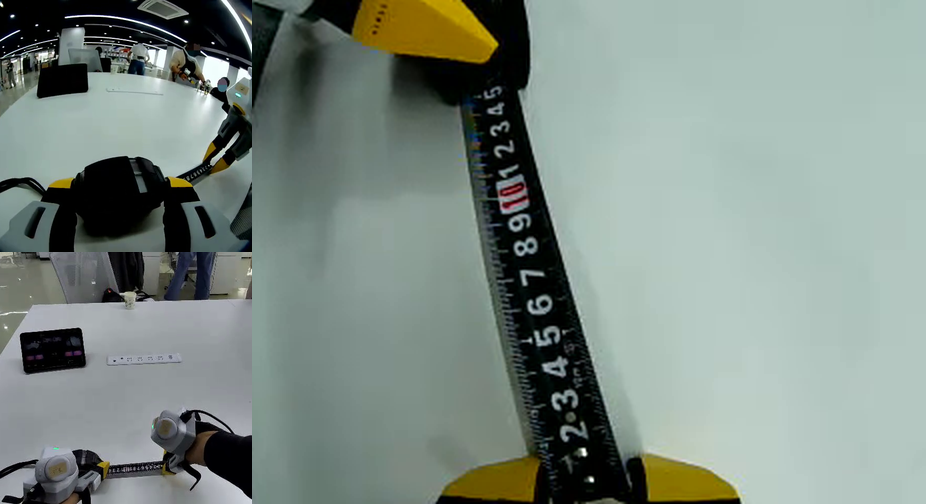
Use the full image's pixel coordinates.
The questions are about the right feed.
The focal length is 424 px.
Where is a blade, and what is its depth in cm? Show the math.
Location: (536, 318)
Opposite edges: (495, 306), (569, 285)
Apparent size = √((569 − 495)² + (306 − 285)²) = 77 px
Real size ≈ 2.3 cm
Distance = focal length × real size ÷ apparent size = 424 × 2.3 ÷ 77 = 12.7 cm
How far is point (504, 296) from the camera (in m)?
0.125
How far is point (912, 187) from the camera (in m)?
0.161
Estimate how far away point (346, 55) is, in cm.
18.8
